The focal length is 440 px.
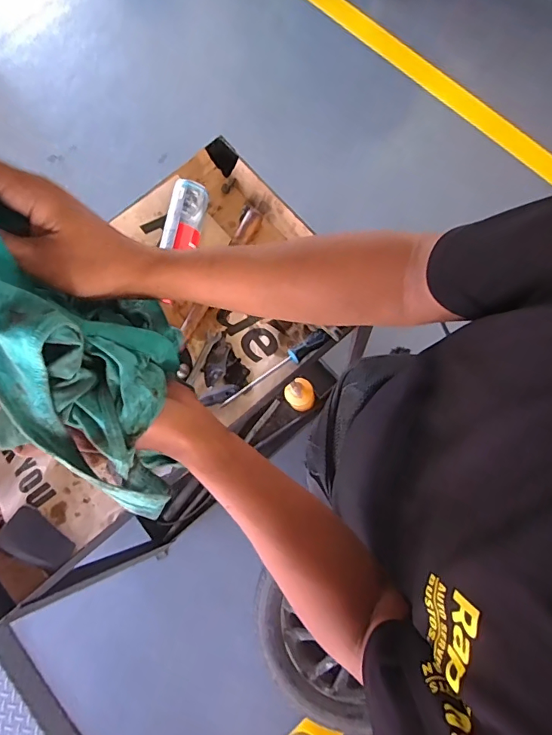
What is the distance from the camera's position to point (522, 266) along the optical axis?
0.309 metres

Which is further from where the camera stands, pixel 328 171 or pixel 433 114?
pixel 328 171

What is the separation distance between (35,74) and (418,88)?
1.619 meters

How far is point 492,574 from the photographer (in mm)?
231

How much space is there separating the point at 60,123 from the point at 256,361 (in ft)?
5.385

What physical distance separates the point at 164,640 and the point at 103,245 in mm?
1546

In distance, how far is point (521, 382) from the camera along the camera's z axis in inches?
10.00

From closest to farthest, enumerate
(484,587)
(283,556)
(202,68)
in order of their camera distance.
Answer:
(484,587)
(283,556)
(202,68)

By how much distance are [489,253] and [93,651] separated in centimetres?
168.3

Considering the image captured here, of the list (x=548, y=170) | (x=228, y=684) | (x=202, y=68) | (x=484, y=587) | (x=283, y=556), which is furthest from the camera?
(x=202, y=68)

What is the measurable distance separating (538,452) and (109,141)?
2124mm

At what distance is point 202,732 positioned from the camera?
4.657 feet

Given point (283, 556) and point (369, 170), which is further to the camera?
point (369, 170)

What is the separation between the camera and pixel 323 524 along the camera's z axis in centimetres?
39.9

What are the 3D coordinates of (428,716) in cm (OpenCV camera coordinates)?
(8.7, 19.9, 25.3)

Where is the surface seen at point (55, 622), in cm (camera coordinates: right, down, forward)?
(-71.4, 82.6, 143.8)

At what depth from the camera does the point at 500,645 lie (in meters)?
0.221

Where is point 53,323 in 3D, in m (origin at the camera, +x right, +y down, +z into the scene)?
(-0.143, -0.028, 0.287)

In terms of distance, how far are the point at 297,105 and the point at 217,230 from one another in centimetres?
153.3

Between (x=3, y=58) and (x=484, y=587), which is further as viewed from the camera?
(x=3, y=58)

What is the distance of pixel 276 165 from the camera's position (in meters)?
2.203

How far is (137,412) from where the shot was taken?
32.6cm

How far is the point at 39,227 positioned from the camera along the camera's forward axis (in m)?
0.310
